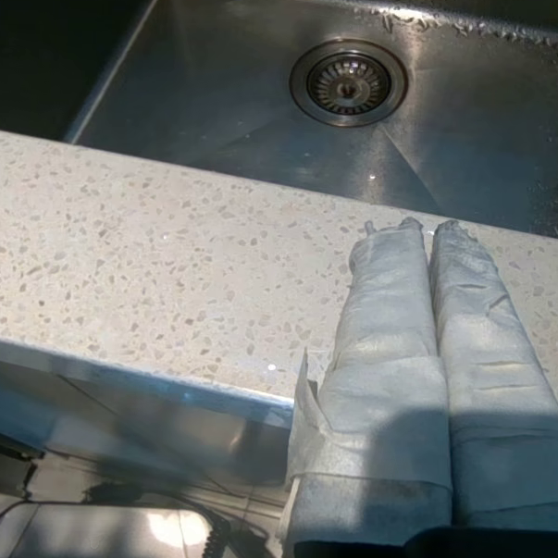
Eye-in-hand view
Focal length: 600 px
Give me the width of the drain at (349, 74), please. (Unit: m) Something like 0.115 meters.
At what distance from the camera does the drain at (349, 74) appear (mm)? The camera is 604 millimeters from the drain at (349, 74).
